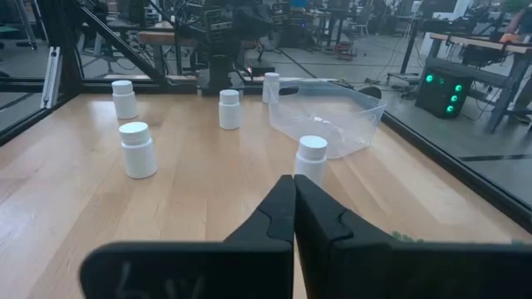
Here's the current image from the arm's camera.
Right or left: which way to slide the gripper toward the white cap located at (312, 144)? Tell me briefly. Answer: Relative to my fingers, the white cap located at (312, 144) is on my right.
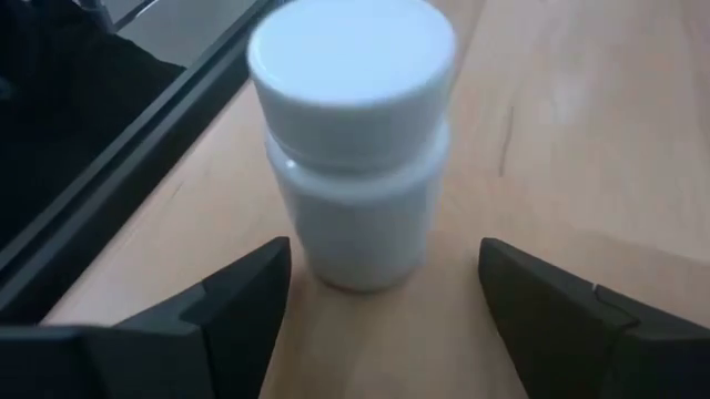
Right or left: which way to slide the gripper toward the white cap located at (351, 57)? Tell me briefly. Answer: Relative to my fingers, the white cap located at (351, 57) is on my left.
